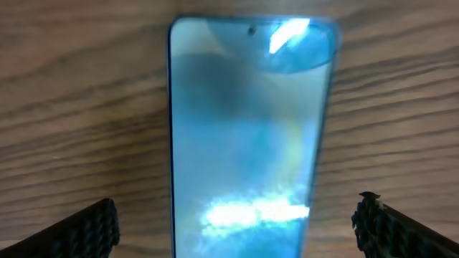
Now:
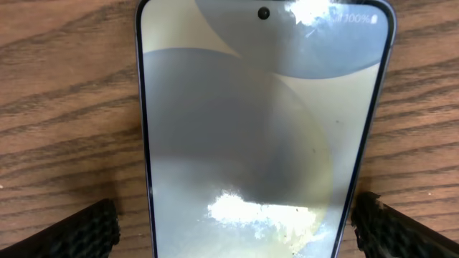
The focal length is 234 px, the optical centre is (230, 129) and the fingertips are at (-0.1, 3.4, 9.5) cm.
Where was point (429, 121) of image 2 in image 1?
[369, 105]
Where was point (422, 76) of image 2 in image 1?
[362, 72]
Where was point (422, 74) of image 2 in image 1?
[362, 71]
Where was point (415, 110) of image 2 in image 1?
[359, 97]
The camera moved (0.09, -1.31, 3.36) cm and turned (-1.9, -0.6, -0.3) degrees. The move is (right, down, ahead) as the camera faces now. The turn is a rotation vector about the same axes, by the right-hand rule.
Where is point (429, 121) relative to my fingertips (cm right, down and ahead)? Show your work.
Match in image 1: (369, 105)
Lens distortion: small
Corrected for the turn = (369, 105) rotated by (1.9, 0.6, 0.3) degrees = (373, 98)
Disparity in x = 373 - 429 = -56 px
Pixels from centre = 373 - 230 = 143 px
Depth = (focal length × move right - pixels from centre × move ahead) / disparity = (234 × 0.09 - 143 × 3.36) / (-56) = (21.06 - 480.48) / (-56) = -459.42 / (-56) = 8.2 cm
Right of the camera = (x - centre x) × depth / focal length = (429 - 230) × 8.2 / 234 = 7.0 cm
Down from the camera = (y - centre y) × depth / focal length = (121 - 129) × 8.2 / 234 = -0.3 cm
Offset = (right, down, depth) - fingertips = (7.0, -0.3, 8.2) - (-0.1, 3.4, 9.5) = (7.1, -3.7, -1.3) cm
Between the fingers? no
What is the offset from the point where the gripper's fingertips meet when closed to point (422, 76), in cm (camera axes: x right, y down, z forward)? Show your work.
Match in image 1: (362, 72)
Lens distortion: small
Corrected for the turn = (362, 72) rotated by (1.9, 0.6, 0.3) degrees = (367, 64)
Disparity in x = 367 - 422 = -55 px
Pixels from centre = 367 - 230 = 137 px
Depth = (focal length × move right - pixels from centre × move ahead) / disparity = (234 × 0.09 - 137 × 3.36) / (-55) = (21.06 - 460.32) / (-55) = -439.26 / (-55) = 8.0 cm
Right of the camera ≈ 6.7 cm
Down from the camera ≈ -1.8 cm
Offset = (right, down, depth) - fingertips = (6.7, -1.8, 8.0) - (-0.1, 3.4, 9.5) = (6.8, -5.2, -1.5) cm
Between the fingers? no
